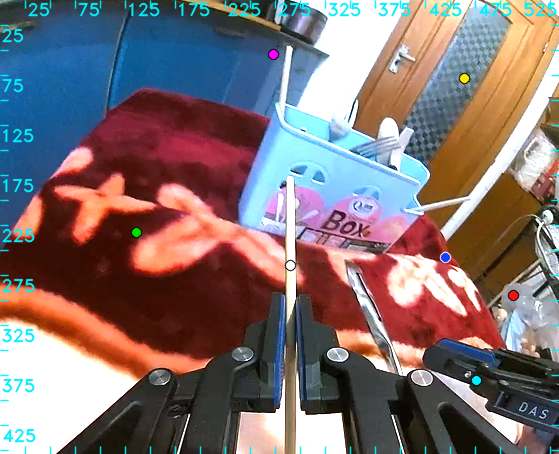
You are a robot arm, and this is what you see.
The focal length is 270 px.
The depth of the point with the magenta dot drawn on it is 92.7 cm.
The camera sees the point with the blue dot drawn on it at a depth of 38.2 cm.
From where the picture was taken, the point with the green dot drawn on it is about 19.0 cm away.
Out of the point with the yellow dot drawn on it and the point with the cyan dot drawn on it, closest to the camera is the point with the cyan dot drawn on it.
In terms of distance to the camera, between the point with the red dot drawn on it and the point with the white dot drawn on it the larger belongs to the point with the red dot drawn on it.
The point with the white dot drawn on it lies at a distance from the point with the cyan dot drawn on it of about 14.3 cm.
